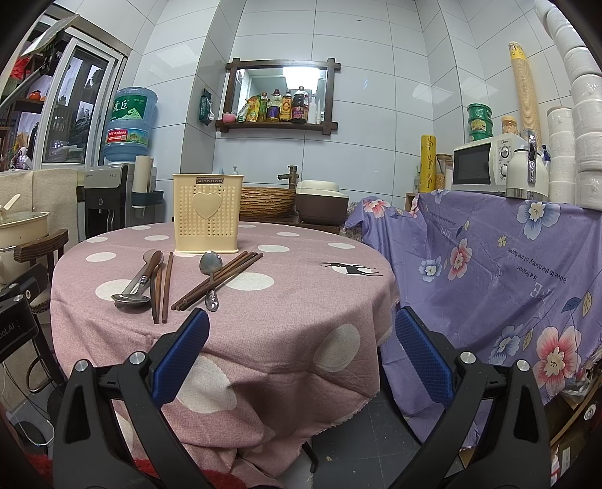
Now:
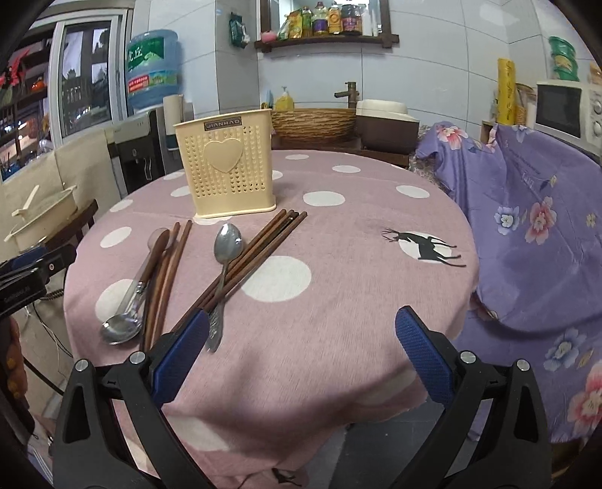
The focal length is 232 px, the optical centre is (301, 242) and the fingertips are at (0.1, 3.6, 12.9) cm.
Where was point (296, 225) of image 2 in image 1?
[257, 259]
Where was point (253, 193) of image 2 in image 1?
[223, 238]
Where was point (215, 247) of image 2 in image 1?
[201, 263]
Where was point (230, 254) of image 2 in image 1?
[214, 267]
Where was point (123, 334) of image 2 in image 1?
[135, 300]
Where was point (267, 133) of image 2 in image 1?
[239, 194]
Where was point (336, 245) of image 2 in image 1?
[287, 269]
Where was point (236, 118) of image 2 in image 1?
[220, 178]
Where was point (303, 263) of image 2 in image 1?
[266, 275]
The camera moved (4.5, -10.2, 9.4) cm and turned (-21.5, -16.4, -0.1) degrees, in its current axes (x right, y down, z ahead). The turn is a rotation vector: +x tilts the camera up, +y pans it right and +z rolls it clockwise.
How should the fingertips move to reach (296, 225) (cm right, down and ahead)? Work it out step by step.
Same point in image 1: (257, 259)
Lens distortion: small
Without the rotation = (257, 259) rotated by (21.5, 16.4, 0.1) degrees = (324, 169)
Shift in y = 169 - 225 = -56 px
Pixels from centre = 169 - 242 = -73 px
Depth = (focal length * move down - pixels from centre * move ahead) / shift = (232 * (-10.2) - (-73) * 9.4) / (-56) = (-2366.4 - (-686.2)) / (-56) = -1680.2 / (-56) = 30.0 cm
Right of the camera = (x - centre x) * depth / focal length = (296 - 301) * 30.0 / 232 = -0.6 cm
Down from the camera = (y - centre y) * depth / focal length = (225 - 242) * 30.0 / 232 = -2.2 cm
From the fingertips = (right, down, depth) - fingertips = (-0.6, -2.2, 30.0) - (0.1, 3.6, 12.9) = (-0.7, -5.8, 17.1) cm
Would the fingertips close on that exact spot? no
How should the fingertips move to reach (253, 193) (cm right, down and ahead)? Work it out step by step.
Same point in image 1: (223, 238)
Lens distortion: small
Without the rotation = (223, 238) rotated by (21.5, 16.4, 0.1) degrees = (290, 148)
Shift in y = 148 - 193 = -45 px
Pixels from centre = 148 - 242 = -94 px
Depth = (focal length * move down - pixels from centre * move ahead) / shift = (232 * (-10.2) - (-94) * 9.4) / (-45) = (-2366.4 - (-883.6)) / (-45) = -1482.8 / (-45) = 33.0 cm
Right of the camera ≈ -7.2 cm
Down from the camera ≈ -7.3 cm
From the fingertips = (right, down, depth) - fingertips = (-7.2, -7.3, 33.0) - (0.1, 3.6, 12.9) = (-7.3, -10.9, 20.1) cm
Would the fingertips close on that exact spot? no
